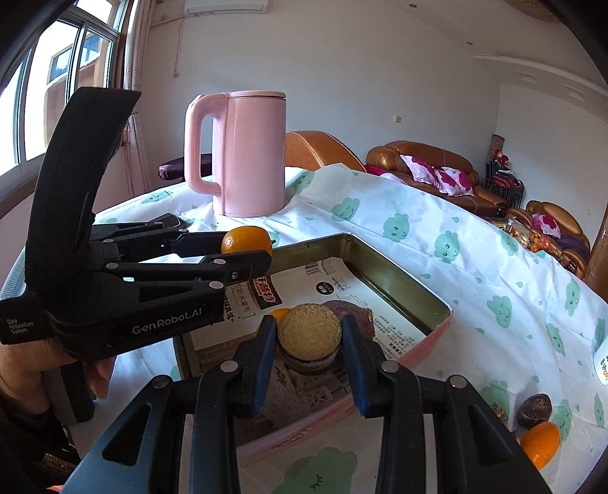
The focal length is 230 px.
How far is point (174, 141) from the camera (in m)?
1.76
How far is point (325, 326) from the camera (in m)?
0.12
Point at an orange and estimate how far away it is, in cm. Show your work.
Location: (243, 239)
Edge pixels: (223, 238), (271, 241)
Apparent size = √((271 − 223)² + (241 − 238)²) = 48 px
Actual size ≈ 3.7 cm
Distance from the camera = focal length × actual size ÷ apparent size = 230 × 3.7 ÷ 48 = 17.7 cm
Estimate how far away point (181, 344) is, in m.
0.16
